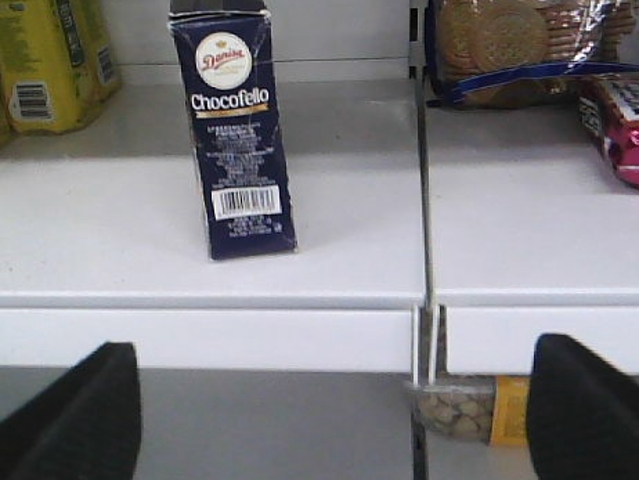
Operator: Of the point at (560, 61) and the point at (516, 266), which has the smaller depth?
Robot: point at (516, 266)
Operator: does the camera sit more than 20cm from the point at (226, 311)
Robot: yes
Operator: farther from camera: the point at (475, 83) or the point at (419, 269)?
Robot: point at (475, 83)
Operator: Tell me: the point at (121, 443) or the point at (62, 270), which is nearer the camera?
Robot: point at (121, 443)
Operator: What's the length of the vector from the point at (226, 311) to the point at (475, 83)? (in centimetres) Just the number.
Robot: 27.4
Operator: Roughly how far is the point at (516, 266) from the point at (560, 61) in the actual scene? (in centimetres) Just the number.
Robot: 22.6
